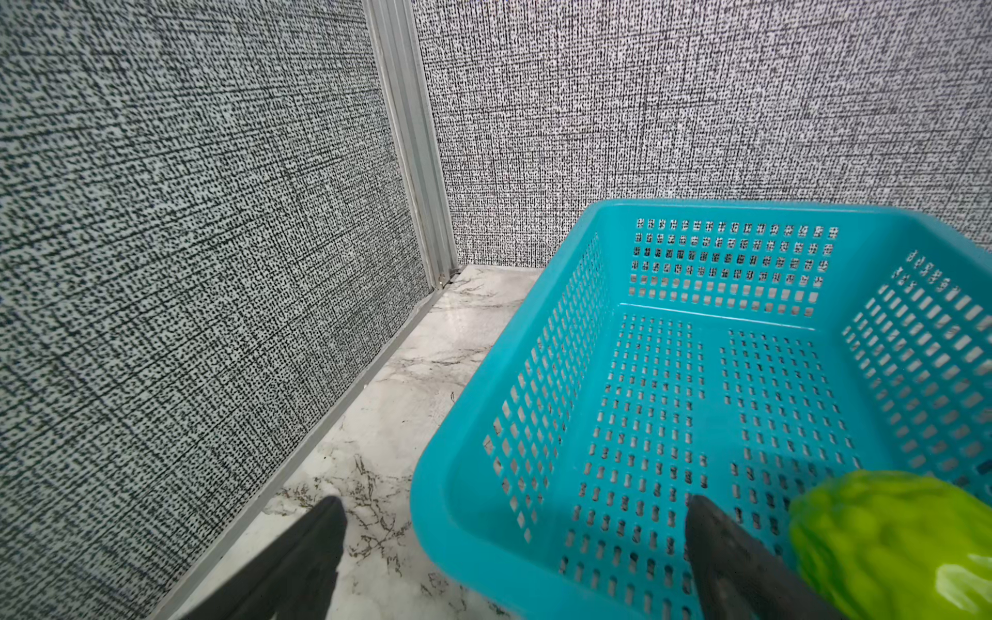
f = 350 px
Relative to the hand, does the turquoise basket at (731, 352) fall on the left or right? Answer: right
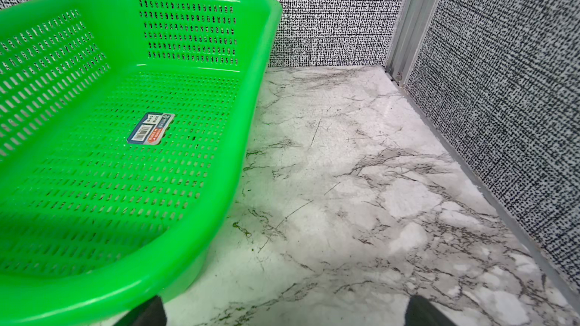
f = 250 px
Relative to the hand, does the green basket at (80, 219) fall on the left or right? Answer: left
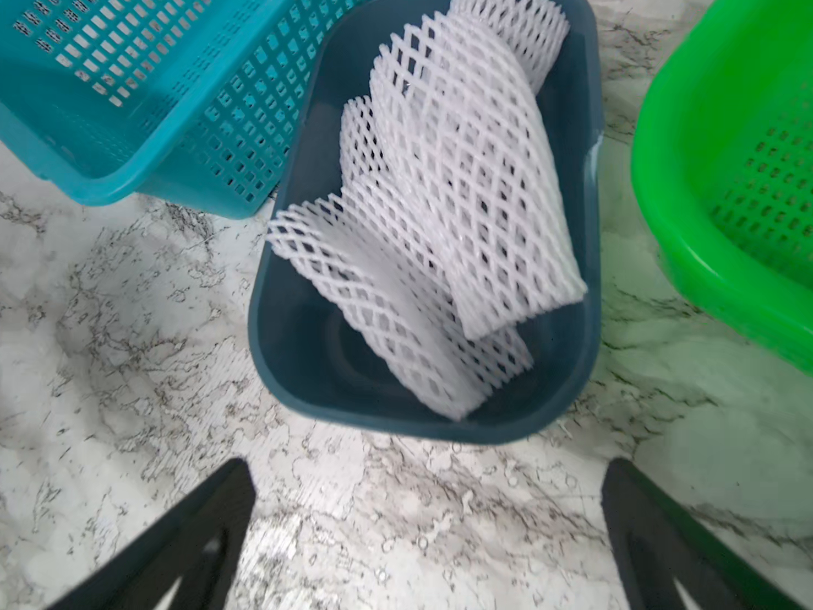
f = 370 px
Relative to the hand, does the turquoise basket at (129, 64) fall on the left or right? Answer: left
